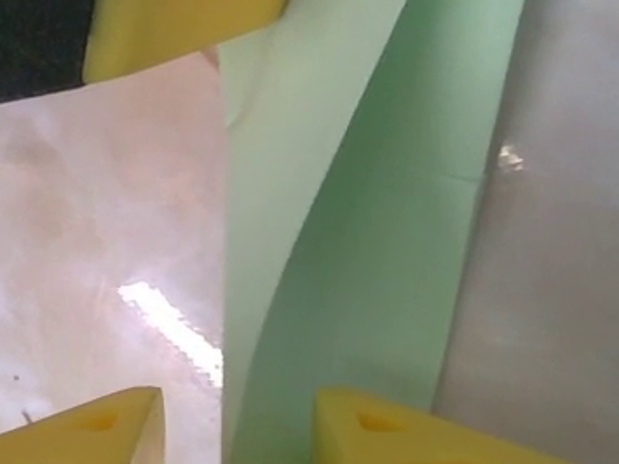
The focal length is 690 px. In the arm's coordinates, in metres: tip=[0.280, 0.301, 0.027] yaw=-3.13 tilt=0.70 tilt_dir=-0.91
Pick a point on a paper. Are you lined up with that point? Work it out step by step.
Paper: at (358, 314)
Spot straight below the gripper: (286, 393)
Error right in the picture ≈ 0.011 m
Error up in the picture ≈ 0.013 m
Picture right, in the arm's axes = (cos(yaw), sin(yaw)) = (cos(-3.13), sin(-3.13)) = (-1.000, -0.012)
Picture up, in the arm's axes = (-sin(yaw), cos(yaw)) = (0.012, -1.000)
Move = error right × picture right + error up × picture up = 0.011 × (-1.000, -0.012) + 0.013 × (0.012, -1.000) = (-0.011, -0.013) m
Goal = tip + move = (0.280, 0.301) + (-0.011, -0.013) = (0.269, 0.288) m
Length of the move = √((-0.011)² + (-0.013)²) = 0.017 m
Lined up (within 0.02 m)? 0.017 < 0.02, so yes
